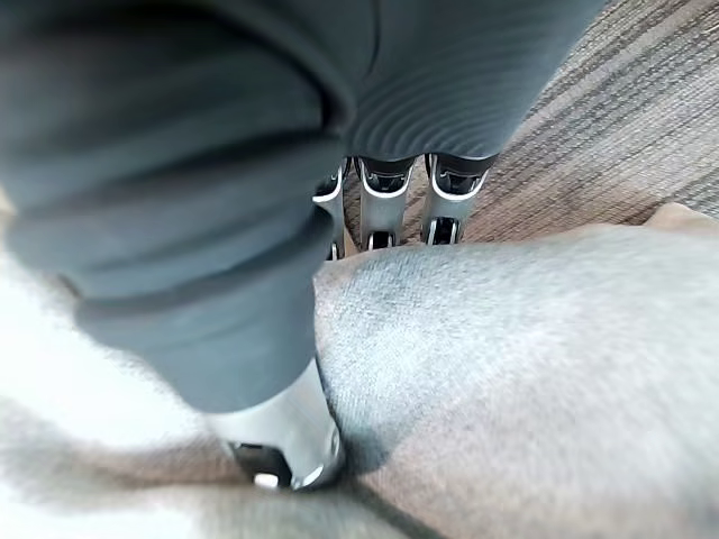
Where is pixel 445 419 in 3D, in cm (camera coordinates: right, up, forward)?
(2.1, -3.1, 7.7)

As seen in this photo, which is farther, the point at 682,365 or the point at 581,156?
the point at 581,156

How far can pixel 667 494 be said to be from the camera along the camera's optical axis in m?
0.064

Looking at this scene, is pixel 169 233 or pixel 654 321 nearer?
pixel 169 233

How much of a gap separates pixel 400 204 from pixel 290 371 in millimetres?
92

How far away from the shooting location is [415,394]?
0.079 m

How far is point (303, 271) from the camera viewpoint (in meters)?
0.066

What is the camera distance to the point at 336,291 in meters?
0.088

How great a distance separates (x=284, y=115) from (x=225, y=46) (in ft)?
0.040

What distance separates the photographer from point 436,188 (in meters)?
0.126

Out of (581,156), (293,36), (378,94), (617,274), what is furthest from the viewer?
(581,156)

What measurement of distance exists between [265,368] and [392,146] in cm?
5.9

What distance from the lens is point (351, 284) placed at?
0.292 feet

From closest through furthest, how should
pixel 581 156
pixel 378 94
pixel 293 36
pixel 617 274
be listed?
pixel 293 36 → pixel 378 94 → pixel 617 274 → pixel 581 156

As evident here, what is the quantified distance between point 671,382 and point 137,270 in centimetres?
11.1

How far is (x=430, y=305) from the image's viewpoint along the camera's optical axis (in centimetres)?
8.0

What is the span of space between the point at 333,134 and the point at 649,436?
9.0 centimetres

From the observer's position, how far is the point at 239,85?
0.147 feet

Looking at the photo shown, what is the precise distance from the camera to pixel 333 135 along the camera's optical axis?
0.206 feet

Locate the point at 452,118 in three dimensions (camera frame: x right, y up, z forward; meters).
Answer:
(0.023, 0.037, 0.076)

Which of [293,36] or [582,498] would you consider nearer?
[293,36]

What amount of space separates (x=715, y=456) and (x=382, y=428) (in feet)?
0.210

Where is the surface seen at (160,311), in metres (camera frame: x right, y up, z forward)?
(-0.031, -0.005, 0.055)
